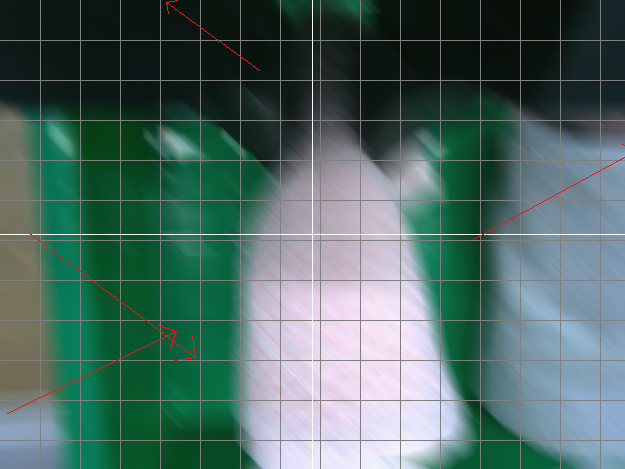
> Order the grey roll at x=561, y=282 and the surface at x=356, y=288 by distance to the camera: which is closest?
The nearer one is the surface at x=356, y=288.
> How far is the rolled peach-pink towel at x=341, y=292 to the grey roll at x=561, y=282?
approx 105 mm
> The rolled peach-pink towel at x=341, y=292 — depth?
It's roughly 94 mm from the lens.
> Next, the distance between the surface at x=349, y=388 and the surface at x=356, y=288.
Roughly 23 mm.
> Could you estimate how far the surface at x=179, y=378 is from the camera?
It's roughly 176 mm from the lens.
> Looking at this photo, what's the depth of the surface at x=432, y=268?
Approximately 188 mm.
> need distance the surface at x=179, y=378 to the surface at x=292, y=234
My estimate is 114 mm.
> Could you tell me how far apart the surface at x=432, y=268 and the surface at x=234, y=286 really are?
That's roughly 95 mm.
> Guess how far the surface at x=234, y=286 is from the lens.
173 mm, roughly.
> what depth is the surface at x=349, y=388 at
The depth is 89 mm.
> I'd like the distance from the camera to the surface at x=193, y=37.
Looks like 32 mm.
